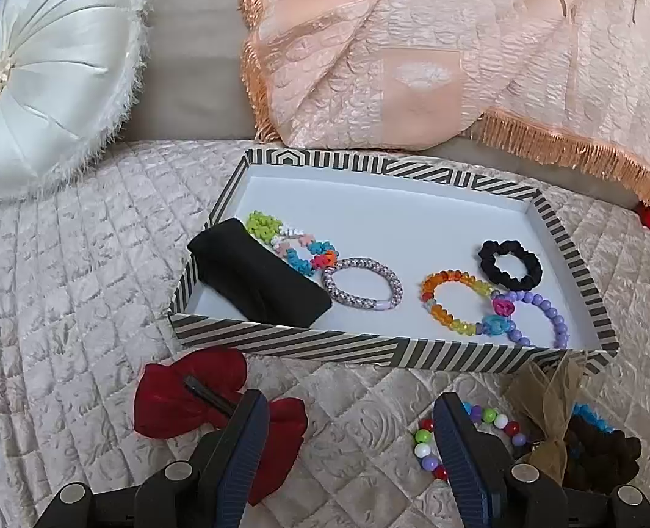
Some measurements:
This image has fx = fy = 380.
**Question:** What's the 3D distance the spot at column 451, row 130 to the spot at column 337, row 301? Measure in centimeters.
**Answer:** 30cm

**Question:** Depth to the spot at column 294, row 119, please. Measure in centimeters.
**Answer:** It's about 46cm away.

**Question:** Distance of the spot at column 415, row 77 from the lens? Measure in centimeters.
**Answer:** 42cm from the camera.

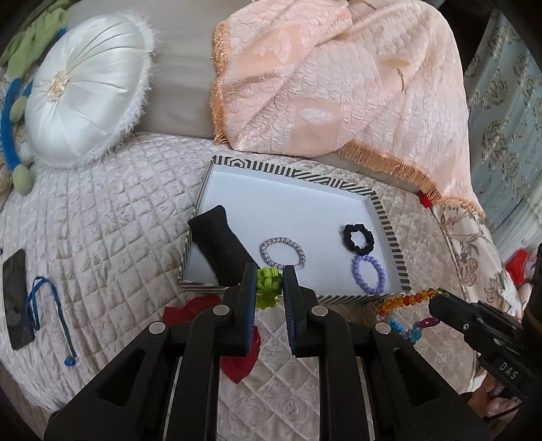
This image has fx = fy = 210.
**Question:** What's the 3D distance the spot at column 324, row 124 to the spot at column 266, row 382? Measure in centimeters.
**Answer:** 45cm

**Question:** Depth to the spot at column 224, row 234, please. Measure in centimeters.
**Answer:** It's about 25cm away.

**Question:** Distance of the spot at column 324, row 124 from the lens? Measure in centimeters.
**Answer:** 39cm from the camera.

